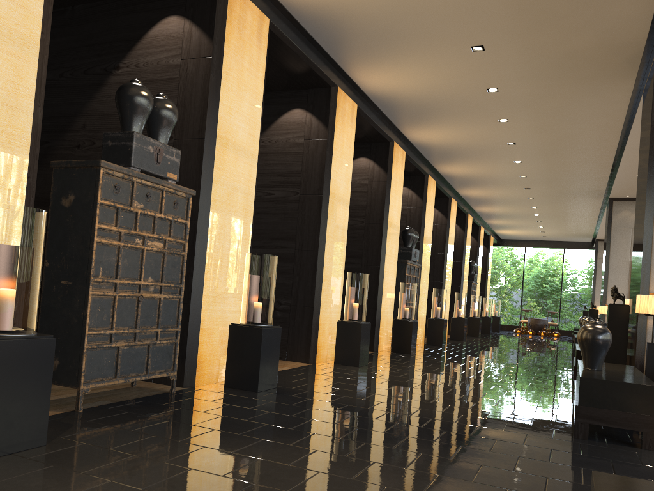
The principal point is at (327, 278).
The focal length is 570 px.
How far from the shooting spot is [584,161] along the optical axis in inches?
488

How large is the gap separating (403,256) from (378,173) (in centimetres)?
230

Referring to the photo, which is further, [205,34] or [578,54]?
[578,54]

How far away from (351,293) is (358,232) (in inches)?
118

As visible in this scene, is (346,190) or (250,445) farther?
(346,190)

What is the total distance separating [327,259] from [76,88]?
402 centimetres

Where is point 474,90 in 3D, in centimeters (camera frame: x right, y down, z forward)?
(230, -294, 881)

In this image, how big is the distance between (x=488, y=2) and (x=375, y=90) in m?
3.07

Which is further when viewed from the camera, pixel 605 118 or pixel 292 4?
pixel 605 118

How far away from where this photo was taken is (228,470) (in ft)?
10.5

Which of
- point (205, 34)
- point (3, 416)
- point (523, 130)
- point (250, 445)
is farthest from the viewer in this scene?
point (523, 130)

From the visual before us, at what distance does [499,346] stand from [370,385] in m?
9.73

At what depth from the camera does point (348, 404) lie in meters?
5.43

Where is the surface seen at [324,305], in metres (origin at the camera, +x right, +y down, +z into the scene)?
(-0.03, 0.41, 8.57)

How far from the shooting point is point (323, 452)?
12.2ft

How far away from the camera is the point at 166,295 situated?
5.12 metres

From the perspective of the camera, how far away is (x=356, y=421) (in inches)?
185

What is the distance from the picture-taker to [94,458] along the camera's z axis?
3.21 meters

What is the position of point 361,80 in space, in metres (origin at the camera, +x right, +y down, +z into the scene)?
(0.53, -3.08, 8.77)

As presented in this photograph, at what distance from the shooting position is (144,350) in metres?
4.93

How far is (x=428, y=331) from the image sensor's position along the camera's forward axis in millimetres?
13890

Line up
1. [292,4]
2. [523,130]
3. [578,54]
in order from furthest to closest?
[523,130] > [578,54] > [292,4]

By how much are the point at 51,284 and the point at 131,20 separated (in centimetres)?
334
